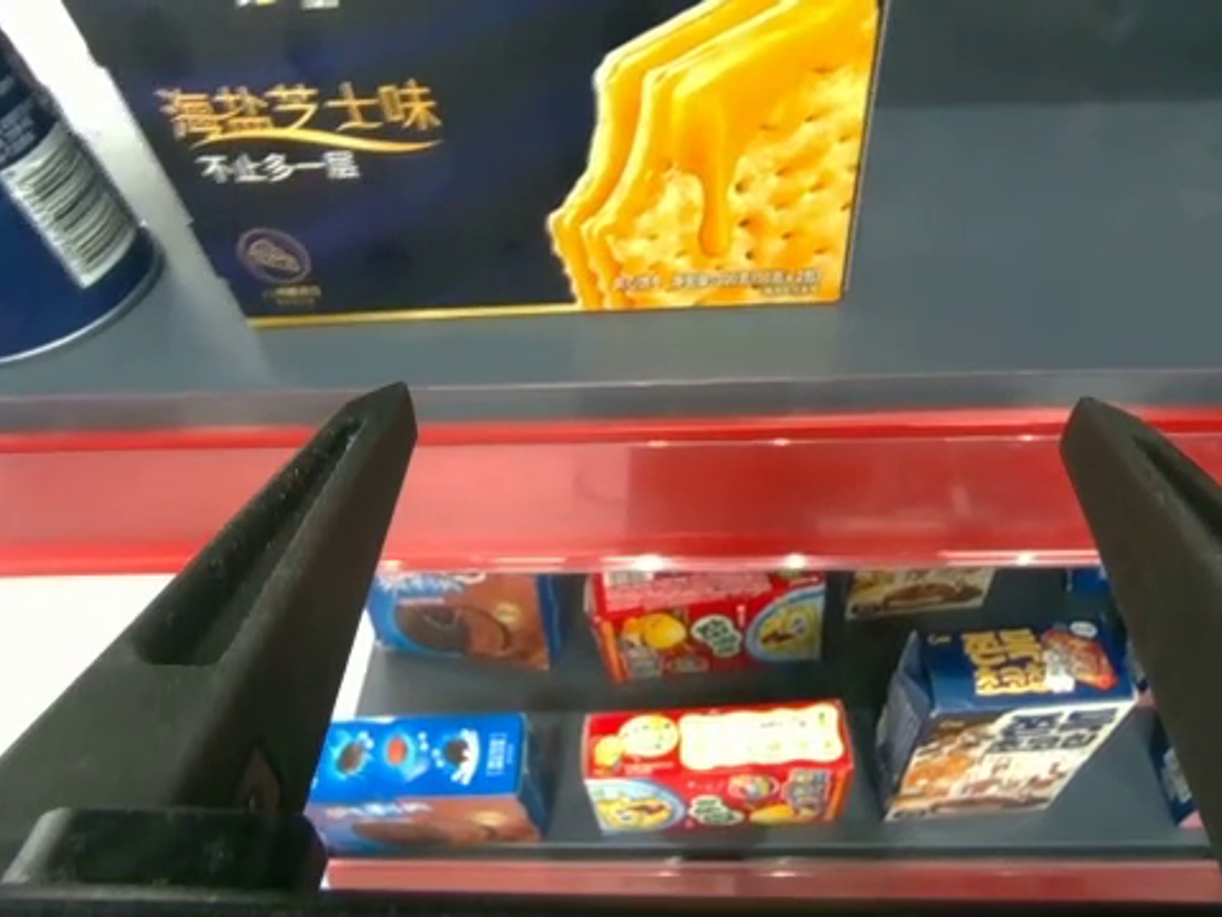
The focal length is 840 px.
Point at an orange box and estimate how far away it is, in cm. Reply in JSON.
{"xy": [714, 765], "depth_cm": 45.3}
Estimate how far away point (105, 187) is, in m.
0.22
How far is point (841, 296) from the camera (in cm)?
21.8
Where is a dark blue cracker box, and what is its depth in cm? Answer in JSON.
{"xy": [426, 778], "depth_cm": 45.0}
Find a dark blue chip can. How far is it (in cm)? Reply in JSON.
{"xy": [6, 253], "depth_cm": 20.4}
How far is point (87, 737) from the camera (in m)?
0.07
